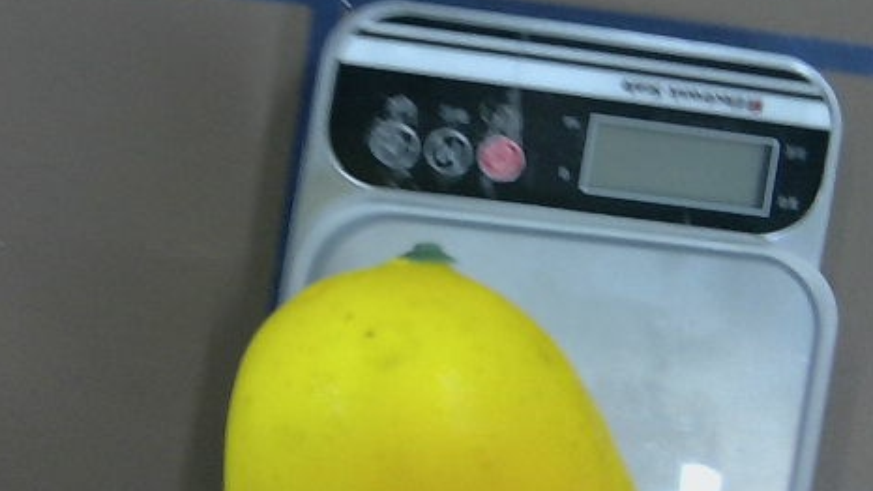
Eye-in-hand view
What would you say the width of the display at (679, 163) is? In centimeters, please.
2.2 centimeters
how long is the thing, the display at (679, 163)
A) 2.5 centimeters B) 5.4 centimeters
B
